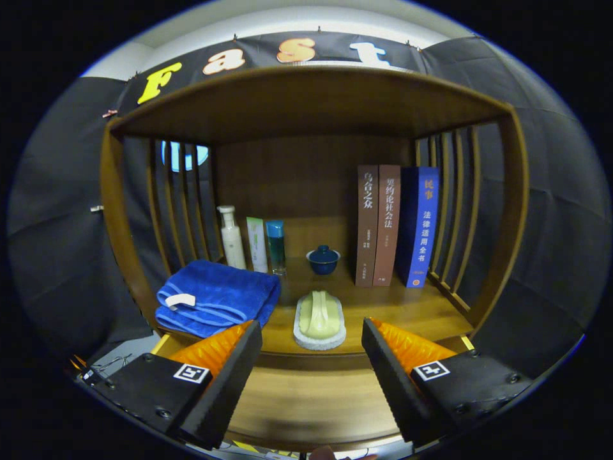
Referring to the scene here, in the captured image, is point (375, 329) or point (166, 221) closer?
point (375, 329)

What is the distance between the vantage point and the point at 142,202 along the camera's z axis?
824 mm

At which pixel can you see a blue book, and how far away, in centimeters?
(421, 223), 33.0 centimeters

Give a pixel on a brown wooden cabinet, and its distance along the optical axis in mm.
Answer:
(308, 102), 238 mm

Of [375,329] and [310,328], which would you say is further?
[310,328]

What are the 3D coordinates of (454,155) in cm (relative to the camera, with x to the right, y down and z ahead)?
(26.3, -15.8, 28.3)

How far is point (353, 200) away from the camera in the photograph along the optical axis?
0.503 m

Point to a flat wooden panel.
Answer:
(314,399)

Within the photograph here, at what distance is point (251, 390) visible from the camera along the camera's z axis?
0.792 feet

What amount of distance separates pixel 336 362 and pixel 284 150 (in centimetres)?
53.9

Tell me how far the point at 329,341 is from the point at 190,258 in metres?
0.338

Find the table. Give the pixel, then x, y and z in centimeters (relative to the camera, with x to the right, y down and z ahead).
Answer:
(403, 306), at (16.9, 15.2, 31.3)

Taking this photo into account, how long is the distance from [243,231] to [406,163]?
0.464 meters

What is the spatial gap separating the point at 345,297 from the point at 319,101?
372 millimetres

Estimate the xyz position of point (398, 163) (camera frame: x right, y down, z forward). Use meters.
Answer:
(0.228, -0.193, 0.467)

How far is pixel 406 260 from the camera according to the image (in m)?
0.380

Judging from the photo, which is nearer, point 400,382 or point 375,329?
point 400,382

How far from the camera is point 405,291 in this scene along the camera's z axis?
1.183ft

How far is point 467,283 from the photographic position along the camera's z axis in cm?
69.7

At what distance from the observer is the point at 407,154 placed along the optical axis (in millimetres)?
457

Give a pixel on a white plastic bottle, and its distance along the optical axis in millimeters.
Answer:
[232, 236], 440 millimeters

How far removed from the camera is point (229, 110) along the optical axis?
0.781ft

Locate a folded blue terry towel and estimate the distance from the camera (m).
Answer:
[221,294], 0.288 m
